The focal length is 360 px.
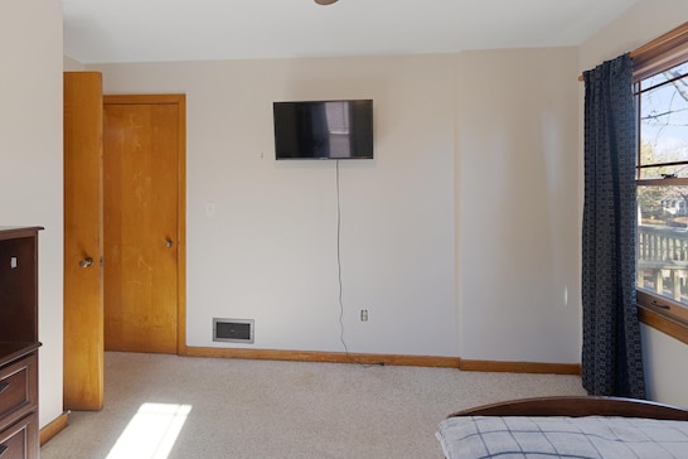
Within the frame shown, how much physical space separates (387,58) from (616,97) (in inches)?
61.7

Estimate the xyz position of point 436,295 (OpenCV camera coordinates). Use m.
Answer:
(0.75, 0.53, 2.91)

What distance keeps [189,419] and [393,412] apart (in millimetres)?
1252

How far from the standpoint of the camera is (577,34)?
8.26 ft

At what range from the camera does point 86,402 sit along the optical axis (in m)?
2.27

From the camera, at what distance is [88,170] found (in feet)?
7.26

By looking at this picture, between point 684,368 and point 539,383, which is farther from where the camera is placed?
point 539,383

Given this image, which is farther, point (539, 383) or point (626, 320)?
point (539, 383)

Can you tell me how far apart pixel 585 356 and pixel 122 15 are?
3.76m

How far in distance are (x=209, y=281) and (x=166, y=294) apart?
1.30 feet

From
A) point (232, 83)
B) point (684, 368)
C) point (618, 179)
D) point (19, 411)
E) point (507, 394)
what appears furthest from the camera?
point (232, 83)

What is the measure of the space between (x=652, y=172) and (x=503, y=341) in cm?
151

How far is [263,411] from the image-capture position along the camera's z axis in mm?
2288

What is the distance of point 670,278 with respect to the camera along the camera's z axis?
1.97m

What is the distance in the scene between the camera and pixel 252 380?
8.79 ft

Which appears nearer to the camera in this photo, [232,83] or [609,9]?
[609,9]

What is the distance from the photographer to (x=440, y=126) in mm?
2849

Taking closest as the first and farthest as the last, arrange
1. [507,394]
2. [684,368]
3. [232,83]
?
1. [684,368]
2. [507,394]
3. [232,83]

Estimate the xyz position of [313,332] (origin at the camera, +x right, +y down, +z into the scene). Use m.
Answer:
(-0.25, 0.85, 2.99)

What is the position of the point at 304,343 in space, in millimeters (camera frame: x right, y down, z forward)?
(-328, 944, 3001)

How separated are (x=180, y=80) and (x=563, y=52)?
302cm

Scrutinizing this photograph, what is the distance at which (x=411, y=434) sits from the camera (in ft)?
6.79

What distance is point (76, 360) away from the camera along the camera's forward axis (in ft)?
7.43
